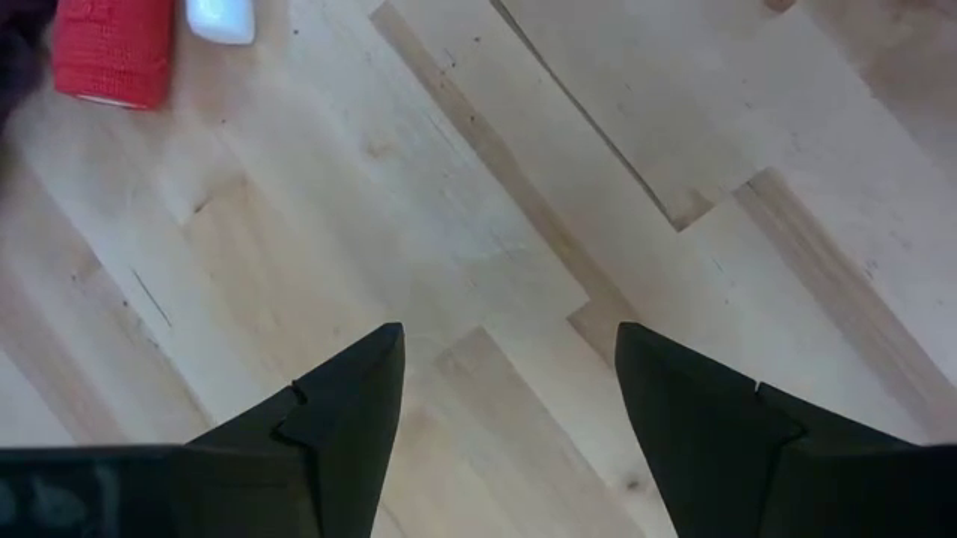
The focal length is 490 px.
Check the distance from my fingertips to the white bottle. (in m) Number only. 0.189
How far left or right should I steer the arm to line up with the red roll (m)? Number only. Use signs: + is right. -0.157
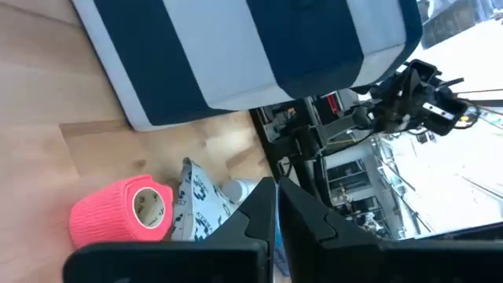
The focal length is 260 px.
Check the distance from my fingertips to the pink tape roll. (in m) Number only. 0.112
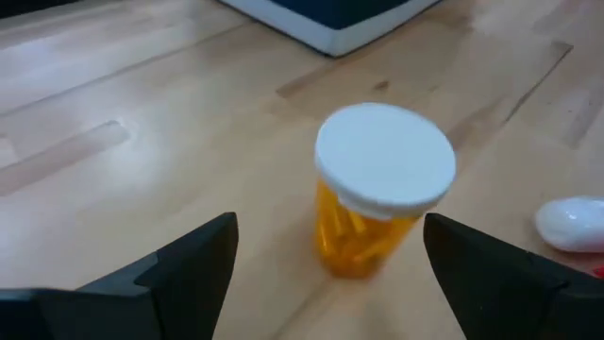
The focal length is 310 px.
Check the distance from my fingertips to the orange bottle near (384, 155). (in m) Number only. 0.032
